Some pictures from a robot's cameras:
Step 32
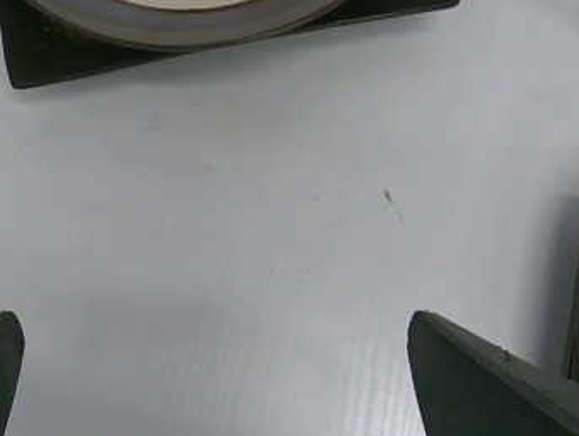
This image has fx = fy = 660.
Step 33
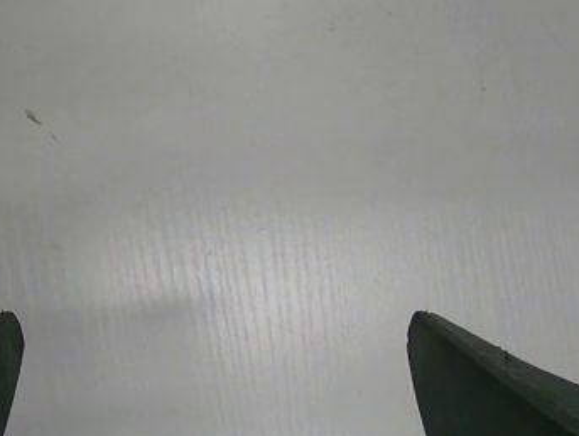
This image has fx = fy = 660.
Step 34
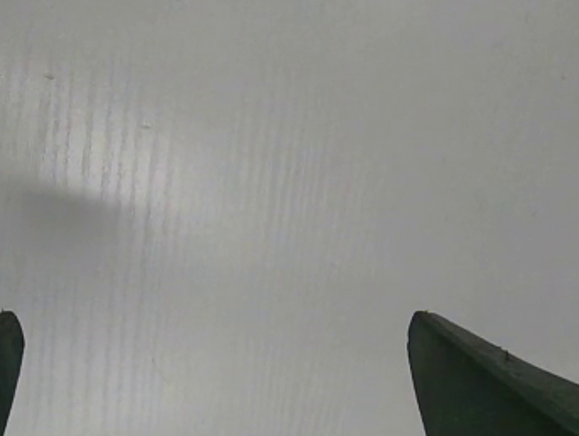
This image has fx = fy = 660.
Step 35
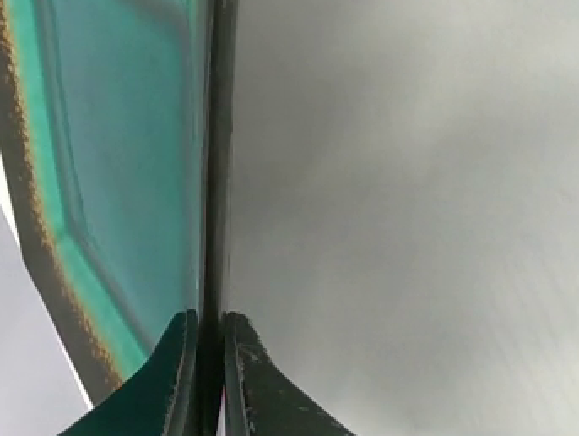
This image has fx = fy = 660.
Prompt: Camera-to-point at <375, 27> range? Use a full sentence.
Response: From the viewpoint of this photo, the point at <375, 27> is 18.5 centimetres away.

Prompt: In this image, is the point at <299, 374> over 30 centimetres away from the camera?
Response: No

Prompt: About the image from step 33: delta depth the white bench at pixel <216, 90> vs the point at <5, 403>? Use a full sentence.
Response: The offset in depth of the white bench at pixel <216, 90> relative to the point at <5, 403> is 14.9 centimetres.

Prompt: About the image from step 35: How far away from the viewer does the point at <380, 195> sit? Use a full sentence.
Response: Along the camera's viewing axis, the point at <380, 195> is 19.6 centimetres out.

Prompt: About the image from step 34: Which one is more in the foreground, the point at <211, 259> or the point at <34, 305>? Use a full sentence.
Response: Comparing the point at <211, 259> with the point at <34, 305>, the nearer to the camera is the point at <34, 305>.

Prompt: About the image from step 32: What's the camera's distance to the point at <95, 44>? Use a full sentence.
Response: From the lens, the point at <95, 44> is about 29.7 centimetres away.

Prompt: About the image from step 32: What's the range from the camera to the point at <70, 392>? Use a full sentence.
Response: The estimated depth of the point at <70, 392> from the camera is 27.8 centimetres.

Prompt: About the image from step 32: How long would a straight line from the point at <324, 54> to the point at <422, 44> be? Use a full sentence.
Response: The vector from the point at <324, 54> to the point at <422, 44> has a length of 4.7 centimetres.

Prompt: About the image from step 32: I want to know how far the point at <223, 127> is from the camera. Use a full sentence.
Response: Seen from the camera, the point at <223, 127> lies at a depth of 31.3 centimetres.

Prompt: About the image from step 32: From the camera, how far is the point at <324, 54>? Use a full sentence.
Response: The depth of the point at <324, 54> is 32.5 centimetres.

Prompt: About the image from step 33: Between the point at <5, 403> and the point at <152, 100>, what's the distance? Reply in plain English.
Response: Straight-line distance, the point at <5, 403> to the point at <152, 100>: 16.5 centimetres.

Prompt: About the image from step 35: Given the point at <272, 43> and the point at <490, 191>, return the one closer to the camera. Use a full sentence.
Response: Of the point at <272, 43> and the point at <490, 191>, the lower depth value goes to the point at <490, 191>.

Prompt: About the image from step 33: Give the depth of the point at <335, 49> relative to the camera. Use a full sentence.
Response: The point at <335, 49> appears at a camera distance of 30.2 centimetres.

